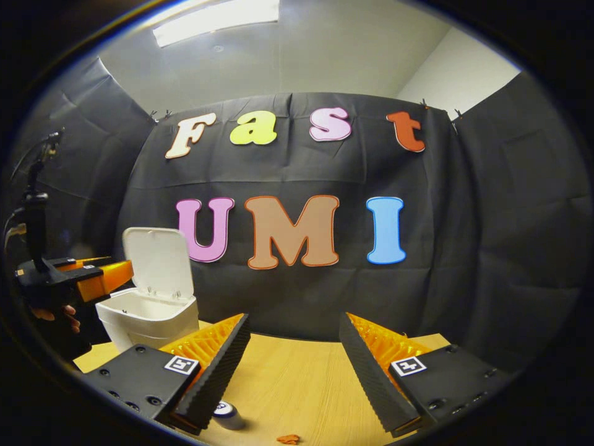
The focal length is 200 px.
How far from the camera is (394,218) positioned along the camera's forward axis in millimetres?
711

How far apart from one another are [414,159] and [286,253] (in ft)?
2.301

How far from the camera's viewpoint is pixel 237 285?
2.491ft

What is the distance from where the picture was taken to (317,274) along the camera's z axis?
723 mm

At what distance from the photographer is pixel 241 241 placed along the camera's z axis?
2.565ft

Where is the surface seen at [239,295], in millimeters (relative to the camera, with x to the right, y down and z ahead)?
(-232, 326, 752)

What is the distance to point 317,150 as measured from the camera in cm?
80.4

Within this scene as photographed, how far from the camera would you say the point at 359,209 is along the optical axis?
73.7cm

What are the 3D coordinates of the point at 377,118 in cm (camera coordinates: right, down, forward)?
(37.7, -56.6, 79.1)

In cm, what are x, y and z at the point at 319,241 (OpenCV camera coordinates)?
(8.3, 7.3, 73.5)

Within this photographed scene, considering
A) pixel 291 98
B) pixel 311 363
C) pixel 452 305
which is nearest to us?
pixel 311 363

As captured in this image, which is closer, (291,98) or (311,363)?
(311,363)

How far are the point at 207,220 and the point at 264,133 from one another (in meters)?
0.518

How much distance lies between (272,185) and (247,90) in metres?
1.275

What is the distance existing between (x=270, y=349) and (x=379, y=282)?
487 millimetres

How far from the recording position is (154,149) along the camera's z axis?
0.896m

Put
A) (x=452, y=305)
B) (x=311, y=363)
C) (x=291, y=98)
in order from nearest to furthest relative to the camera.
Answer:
(x=311, y=363) < (x=452, y=305) < (x=291, y=98)

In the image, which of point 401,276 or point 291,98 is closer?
point 401,276

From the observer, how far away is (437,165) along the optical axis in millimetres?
705

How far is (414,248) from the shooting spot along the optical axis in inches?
26.80

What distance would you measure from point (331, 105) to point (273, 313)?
1.100m

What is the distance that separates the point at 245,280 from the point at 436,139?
44.15 inches
